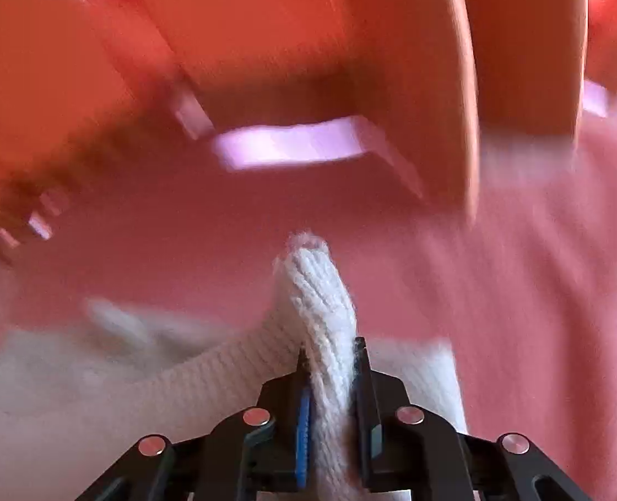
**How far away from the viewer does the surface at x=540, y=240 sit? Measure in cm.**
18.8 cm

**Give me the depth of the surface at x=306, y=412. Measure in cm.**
8.3 cm

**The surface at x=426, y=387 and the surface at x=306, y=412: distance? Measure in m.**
0.075 m

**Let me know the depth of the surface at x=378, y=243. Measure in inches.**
8.8 in

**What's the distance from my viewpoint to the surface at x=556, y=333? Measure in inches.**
5.9 in

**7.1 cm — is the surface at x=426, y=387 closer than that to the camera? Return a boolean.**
False

